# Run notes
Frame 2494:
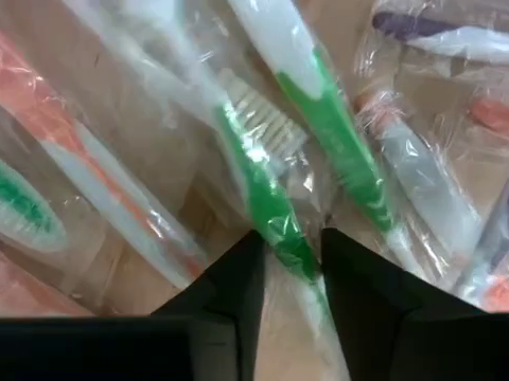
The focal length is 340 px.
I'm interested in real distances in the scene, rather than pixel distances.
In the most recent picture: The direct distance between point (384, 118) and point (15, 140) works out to 4.0 inches.
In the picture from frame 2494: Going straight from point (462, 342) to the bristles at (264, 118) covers 2.6 inches.
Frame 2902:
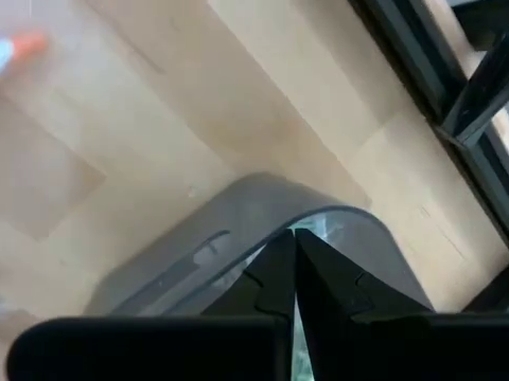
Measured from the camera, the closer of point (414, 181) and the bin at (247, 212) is the bin at (247, 212).
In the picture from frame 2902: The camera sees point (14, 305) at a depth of 6.5 inches.
